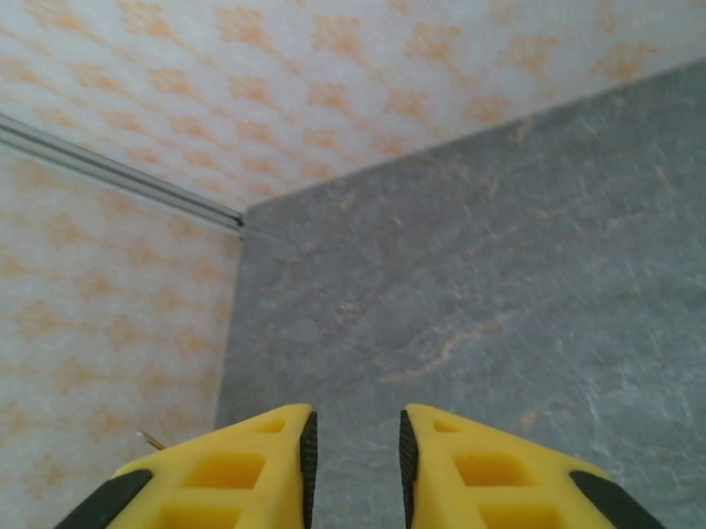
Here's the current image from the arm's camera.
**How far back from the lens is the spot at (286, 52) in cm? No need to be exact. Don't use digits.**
forty-five centimetres

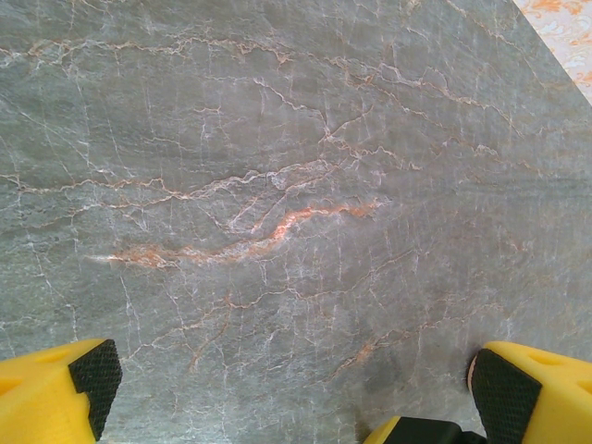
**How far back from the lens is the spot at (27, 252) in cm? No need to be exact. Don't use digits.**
fourteen centimetres

